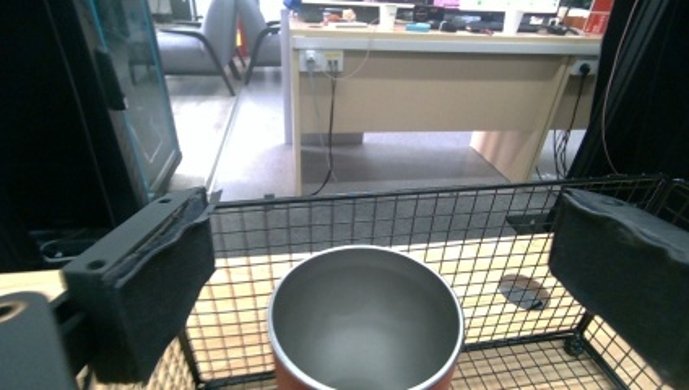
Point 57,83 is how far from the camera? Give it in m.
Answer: 0.94 m
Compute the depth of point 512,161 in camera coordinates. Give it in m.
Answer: 1.90 m
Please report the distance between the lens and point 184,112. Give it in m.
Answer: 2.58 m
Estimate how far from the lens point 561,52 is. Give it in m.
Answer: 1.45 m
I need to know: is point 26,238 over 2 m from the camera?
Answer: nope
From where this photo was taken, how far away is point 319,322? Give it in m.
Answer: 0.20 m
